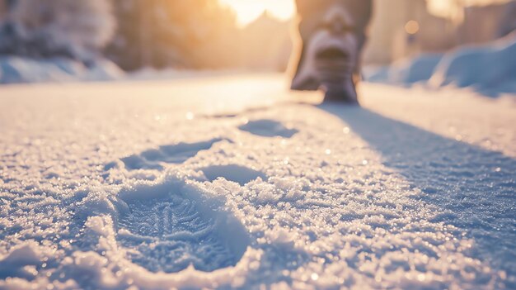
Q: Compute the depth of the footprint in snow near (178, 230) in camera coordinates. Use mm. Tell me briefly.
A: The range from the camera to the footprint in snow near (178, 230) is 322 millimeters.
